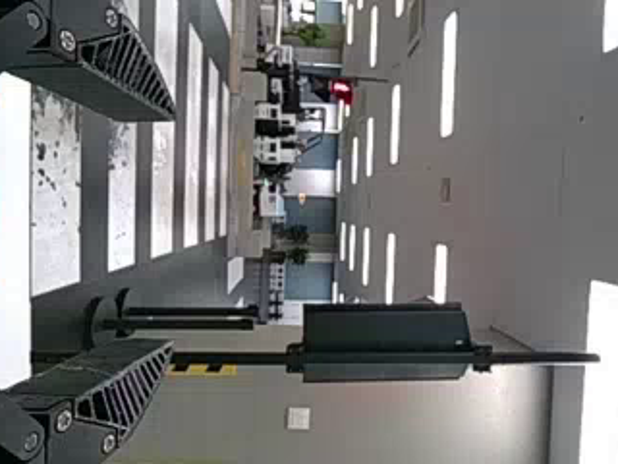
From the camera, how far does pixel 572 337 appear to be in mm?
2233

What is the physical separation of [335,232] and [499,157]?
9448mm

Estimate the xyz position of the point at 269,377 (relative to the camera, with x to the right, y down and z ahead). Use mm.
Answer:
(-221, 821, 2362)

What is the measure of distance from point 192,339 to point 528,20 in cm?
300.8

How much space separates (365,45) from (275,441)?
336.01 inches

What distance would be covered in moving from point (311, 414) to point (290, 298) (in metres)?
10.27

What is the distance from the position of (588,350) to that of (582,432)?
436 millimetres

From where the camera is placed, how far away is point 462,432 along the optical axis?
2.39m

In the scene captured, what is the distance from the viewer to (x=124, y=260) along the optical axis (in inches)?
105.93

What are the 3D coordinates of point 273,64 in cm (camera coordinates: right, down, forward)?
(-67.6, -319.3, 796.5)

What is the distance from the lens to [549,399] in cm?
239.9

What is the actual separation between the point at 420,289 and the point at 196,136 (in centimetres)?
306.2

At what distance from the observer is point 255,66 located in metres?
7.51

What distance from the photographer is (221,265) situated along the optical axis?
595.2 cm

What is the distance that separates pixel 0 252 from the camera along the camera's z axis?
0.53 metres

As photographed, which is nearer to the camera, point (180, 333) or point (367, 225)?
point (180, 333)

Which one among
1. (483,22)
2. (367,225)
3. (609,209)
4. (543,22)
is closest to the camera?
(609,209)

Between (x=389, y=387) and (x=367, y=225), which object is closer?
(x=389, y=387)

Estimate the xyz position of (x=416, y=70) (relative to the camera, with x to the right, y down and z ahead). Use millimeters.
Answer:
(1369, -2063, 5264)

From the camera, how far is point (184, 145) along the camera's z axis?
392.9 centimetres

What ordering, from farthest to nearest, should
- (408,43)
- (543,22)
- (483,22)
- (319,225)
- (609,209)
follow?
(319,225)
(408,43)
(483,22)
(543,22)
(609,209)

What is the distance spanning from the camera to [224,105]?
5.83 m

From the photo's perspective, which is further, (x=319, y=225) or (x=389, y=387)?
(x=319, y=225)
